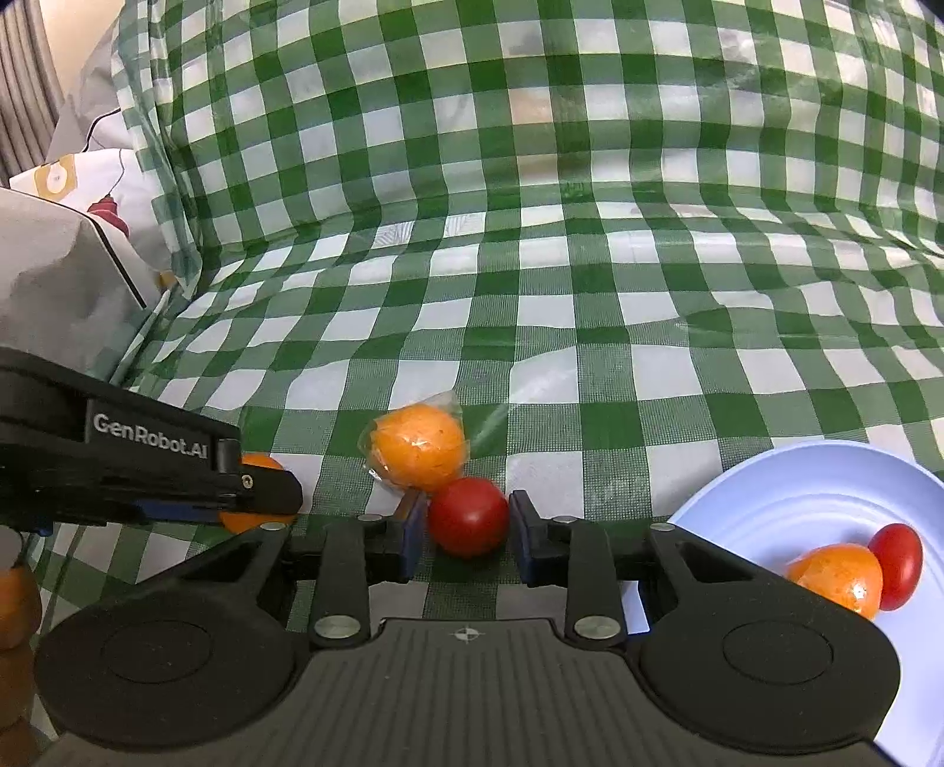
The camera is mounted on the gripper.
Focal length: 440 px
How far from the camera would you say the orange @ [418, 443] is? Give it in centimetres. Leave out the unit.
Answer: 17.1
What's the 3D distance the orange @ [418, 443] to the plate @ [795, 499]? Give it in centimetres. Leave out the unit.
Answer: 15.4
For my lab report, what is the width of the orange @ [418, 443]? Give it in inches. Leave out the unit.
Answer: 1.5
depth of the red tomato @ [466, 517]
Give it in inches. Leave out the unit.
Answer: 5.3
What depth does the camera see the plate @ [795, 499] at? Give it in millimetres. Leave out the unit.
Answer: 135
